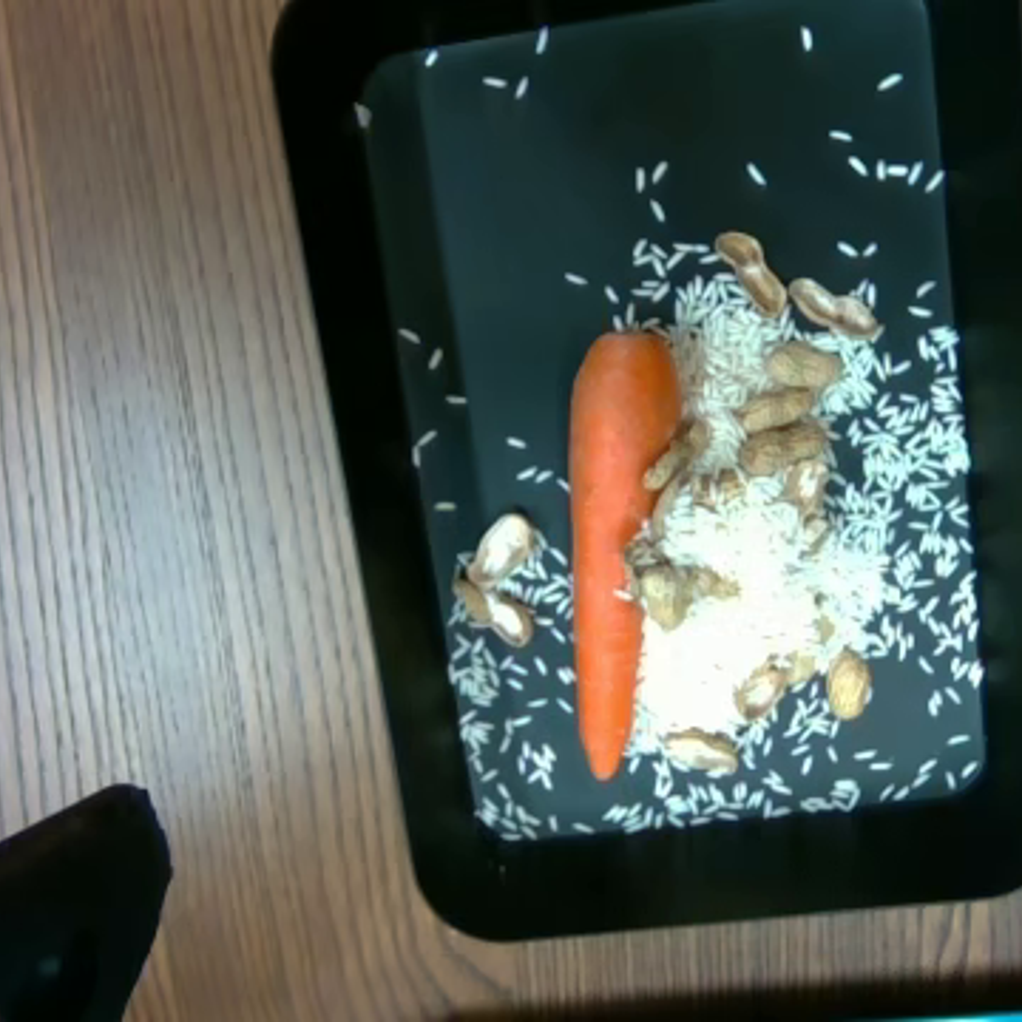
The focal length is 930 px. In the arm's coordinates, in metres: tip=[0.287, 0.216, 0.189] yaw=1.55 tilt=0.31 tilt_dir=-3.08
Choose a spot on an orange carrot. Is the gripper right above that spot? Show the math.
Orange carrot: pixel (611, 540)
Where the gripper would land: (618, 547)
Offset right in the picture ≈ -0.002 m
Offset up in the picture ≈ 0.002 m
Picture right, in the arm's axes = (cos(yaw), sin(yaw)) = (cos(1.55), sin(1.55)) = (0.021, 1.000)
Picture up, in the arm's axes = (-sin(yaw), cos(yaw)) = (-1.000, 0.021)
Move = offset right * picture right + offset up * picture up = -0.002 * (0.021, 1.000) + 0.002 * (-1.000, 0.021) = (-0.002, -0.002) m
New position = tip + move = (0.287, 0.216) + (-0.002, -0.002) = (0.285, 0.214) m
Distance to move = sqrt((-0.002)^2 + (-0.002)^2) = 0.003 m
Lined up (within 0.02 m)? 0.003 < 0.02, so yes
